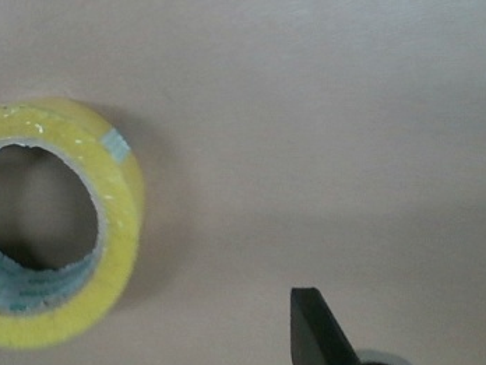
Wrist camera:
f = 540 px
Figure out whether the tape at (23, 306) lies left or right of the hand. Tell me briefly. To center on the tape at (23, 306), the arm must translate left.
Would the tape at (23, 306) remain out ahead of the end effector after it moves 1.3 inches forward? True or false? True
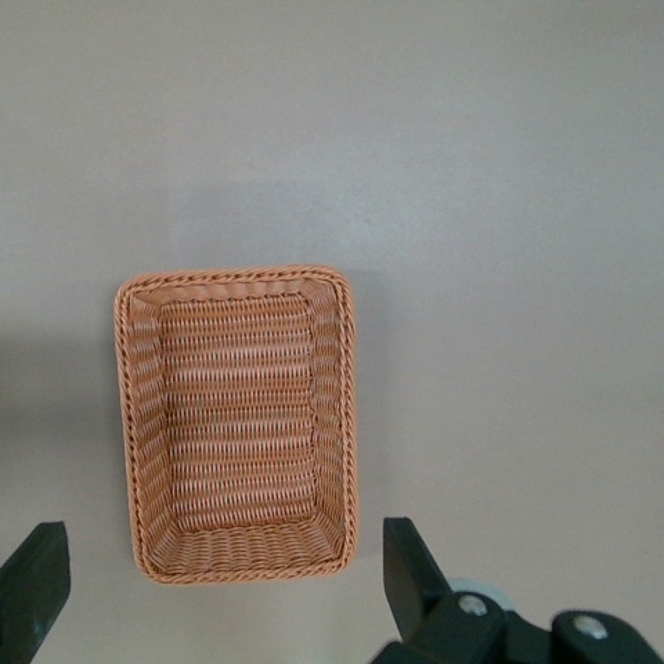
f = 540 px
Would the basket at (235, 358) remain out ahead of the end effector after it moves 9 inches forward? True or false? True
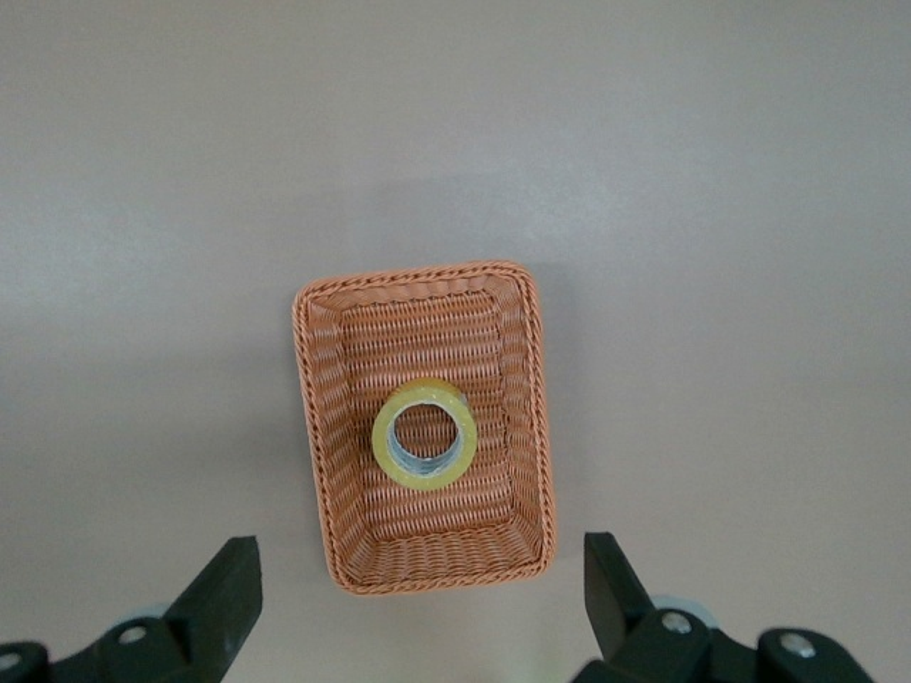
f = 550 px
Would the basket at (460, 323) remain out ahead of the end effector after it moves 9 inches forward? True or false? True
